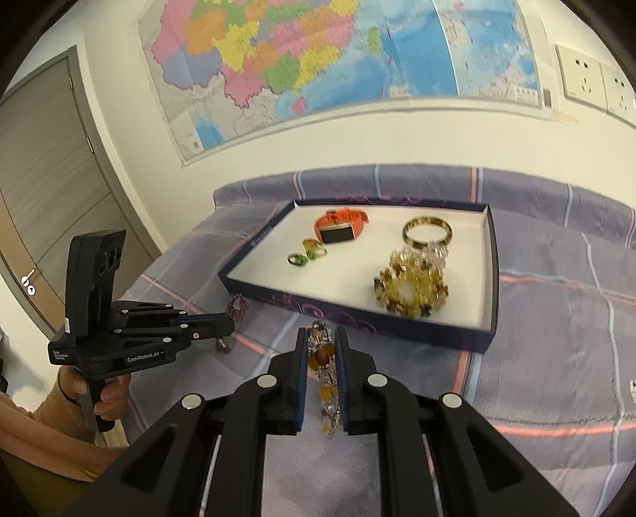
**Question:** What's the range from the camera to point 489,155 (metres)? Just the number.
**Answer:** 0.268

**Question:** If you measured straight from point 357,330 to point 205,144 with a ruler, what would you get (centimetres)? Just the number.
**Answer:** 64.5

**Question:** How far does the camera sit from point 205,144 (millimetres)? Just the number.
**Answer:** 555

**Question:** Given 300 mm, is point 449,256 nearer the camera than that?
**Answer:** yes

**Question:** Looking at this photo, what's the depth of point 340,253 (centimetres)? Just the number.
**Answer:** 29.4

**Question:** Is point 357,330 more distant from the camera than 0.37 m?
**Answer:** no

